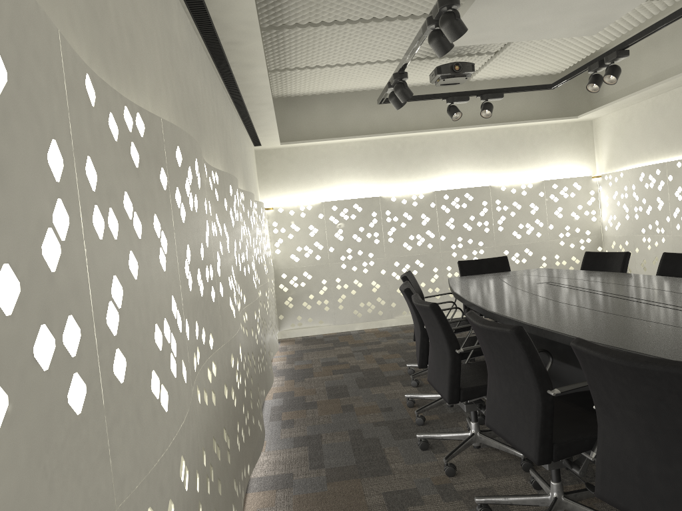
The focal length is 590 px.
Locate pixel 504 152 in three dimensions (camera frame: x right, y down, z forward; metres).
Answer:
(1.78, -1.13, 6.43)

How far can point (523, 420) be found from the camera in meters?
1.93

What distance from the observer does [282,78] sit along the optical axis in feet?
17.2

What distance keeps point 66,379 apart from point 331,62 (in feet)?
15.0

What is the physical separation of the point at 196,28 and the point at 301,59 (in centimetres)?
233

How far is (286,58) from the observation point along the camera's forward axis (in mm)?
4692

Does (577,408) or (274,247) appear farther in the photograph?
(274,247)

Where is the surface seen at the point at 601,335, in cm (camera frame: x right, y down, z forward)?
(90, 27, 203)

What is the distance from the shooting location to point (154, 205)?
124cm

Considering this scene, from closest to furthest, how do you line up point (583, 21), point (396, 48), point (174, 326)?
point (174, 326) < point (583, 21) < point (396, 48)

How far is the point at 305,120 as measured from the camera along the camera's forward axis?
626 cm

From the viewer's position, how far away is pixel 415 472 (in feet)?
8.64

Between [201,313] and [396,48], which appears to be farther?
[396,48]

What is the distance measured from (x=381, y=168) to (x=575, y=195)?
211 centimetres

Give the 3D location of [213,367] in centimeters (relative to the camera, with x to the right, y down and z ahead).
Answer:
(-46, 40, 212)

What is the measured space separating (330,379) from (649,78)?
400 cm

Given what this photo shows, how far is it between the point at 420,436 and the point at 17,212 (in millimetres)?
2544

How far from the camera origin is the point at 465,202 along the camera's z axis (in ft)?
20.6

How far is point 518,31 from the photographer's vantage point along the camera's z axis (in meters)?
3.45

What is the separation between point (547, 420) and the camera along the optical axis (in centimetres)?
184

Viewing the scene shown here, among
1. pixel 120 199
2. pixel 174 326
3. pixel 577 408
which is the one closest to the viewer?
pixel 120 199

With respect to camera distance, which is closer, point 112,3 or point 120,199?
point 120,199

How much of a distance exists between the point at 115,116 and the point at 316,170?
5264mm
